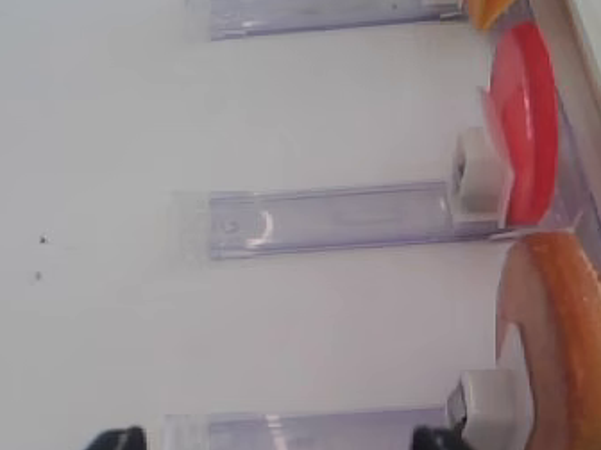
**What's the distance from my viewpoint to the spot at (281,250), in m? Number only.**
0.40

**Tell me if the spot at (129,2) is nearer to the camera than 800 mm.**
yes

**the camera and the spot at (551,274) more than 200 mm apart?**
yes

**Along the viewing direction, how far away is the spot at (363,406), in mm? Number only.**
348

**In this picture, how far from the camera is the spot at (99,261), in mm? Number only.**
406

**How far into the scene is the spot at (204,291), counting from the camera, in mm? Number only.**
390

